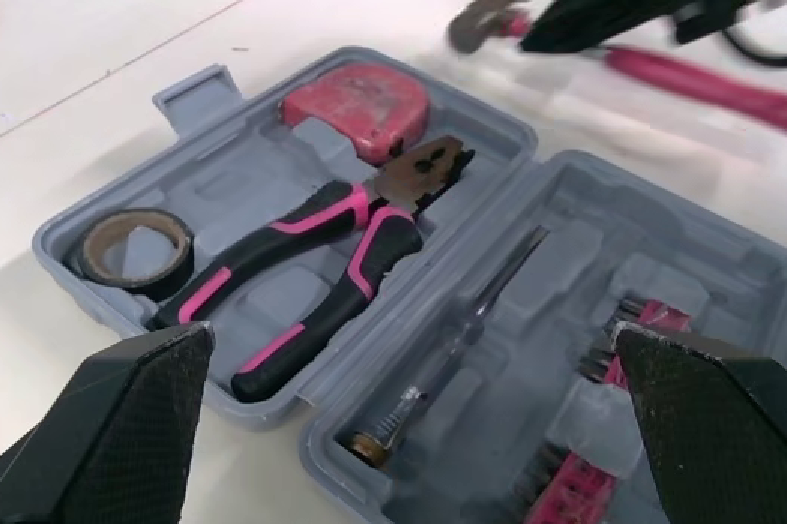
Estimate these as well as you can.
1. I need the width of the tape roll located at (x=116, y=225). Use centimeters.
4.5 cm.
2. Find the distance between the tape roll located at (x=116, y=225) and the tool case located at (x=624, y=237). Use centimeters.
21.1 cm.
